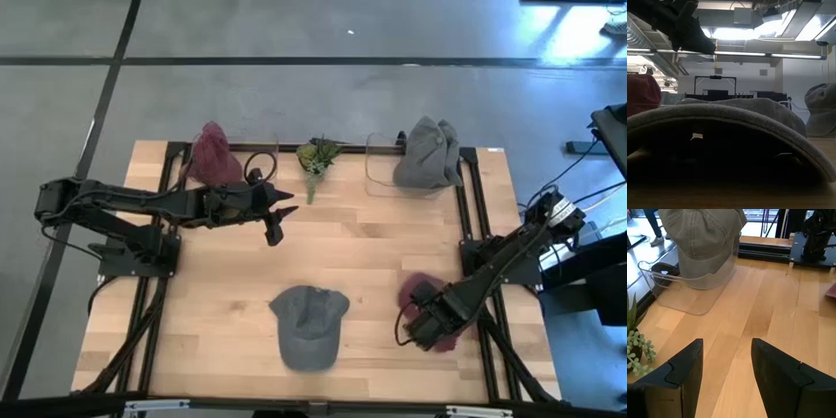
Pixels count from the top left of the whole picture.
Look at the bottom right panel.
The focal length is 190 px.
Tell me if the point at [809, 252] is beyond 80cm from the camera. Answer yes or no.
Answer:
No.
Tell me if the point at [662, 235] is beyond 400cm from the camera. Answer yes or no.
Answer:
No.
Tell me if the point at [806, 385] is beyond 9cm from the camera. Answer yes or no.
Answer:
No.
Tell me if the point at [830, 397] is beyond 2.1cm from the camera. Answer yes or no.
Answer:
Yes.
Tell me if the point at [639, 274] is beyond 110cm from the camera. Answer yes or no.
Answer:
Yes.
